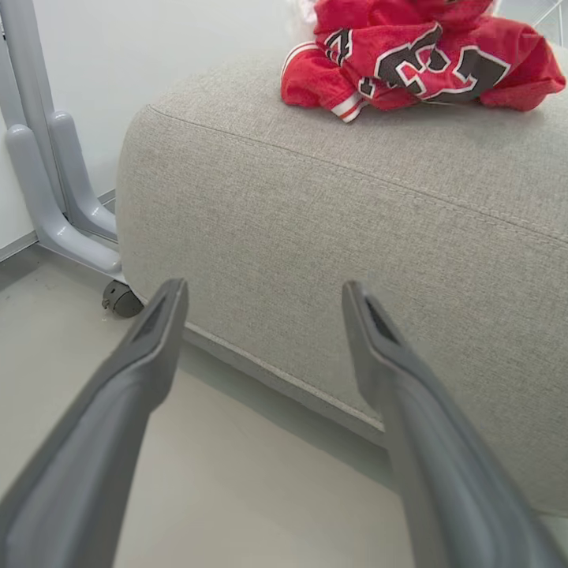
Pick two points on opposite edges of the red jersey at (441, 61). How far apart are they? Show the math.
Real size ≈ 20.1 cm
Opposite edges: (285, 61), (556, 61)
Size in the image = 556 - 285 = 271 px
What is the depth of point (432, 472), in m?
0.062
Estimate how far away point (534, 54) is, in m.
0.275
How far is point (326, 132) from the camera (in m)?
0.290
